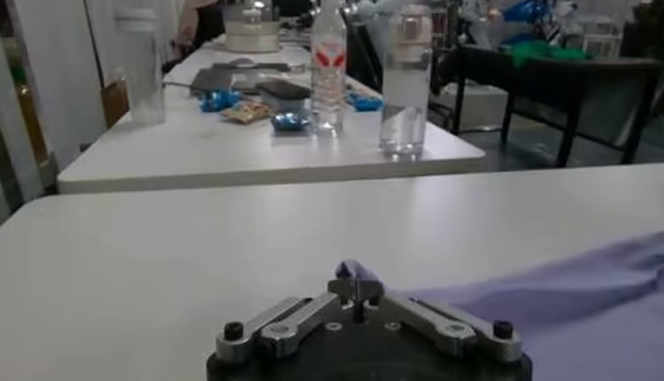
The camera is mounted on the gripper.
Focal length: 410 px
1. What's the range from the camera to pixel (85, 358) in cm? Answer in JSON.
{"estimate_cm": 24.4}
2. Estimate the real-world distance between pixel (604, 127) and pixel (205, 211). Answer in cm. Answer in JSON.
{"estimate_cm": 273.7}
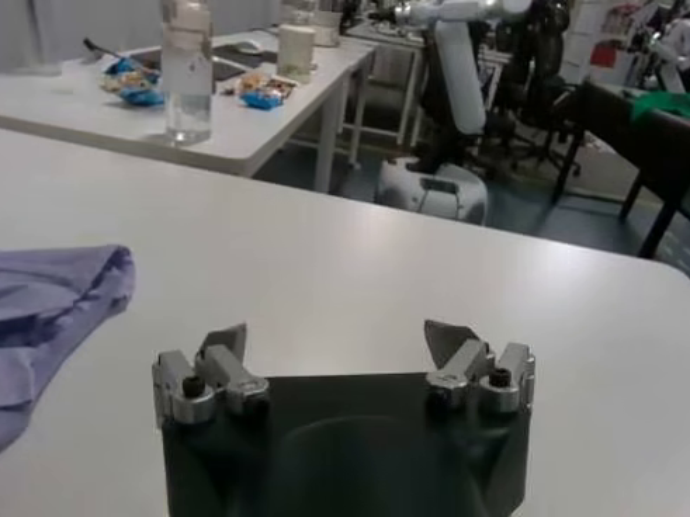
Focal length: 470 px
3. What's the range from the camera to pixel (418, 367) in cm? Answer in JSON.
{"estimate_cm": 35.7}
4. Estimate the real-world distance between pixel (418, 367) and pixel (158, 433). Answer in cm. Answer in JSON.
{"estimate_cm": 18.7}
